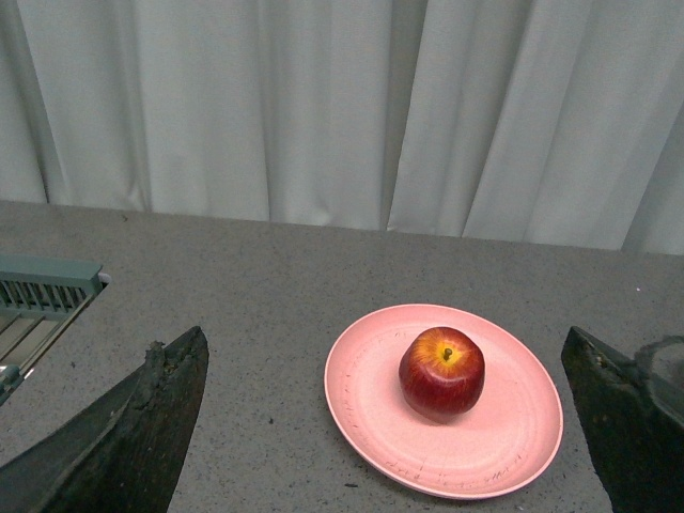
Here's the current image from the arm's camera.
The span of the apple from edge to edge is 0.074 m.
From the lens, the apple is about 0.372 m away.
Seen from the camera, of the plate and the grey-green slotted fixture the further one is the grey-green slotted fixture.
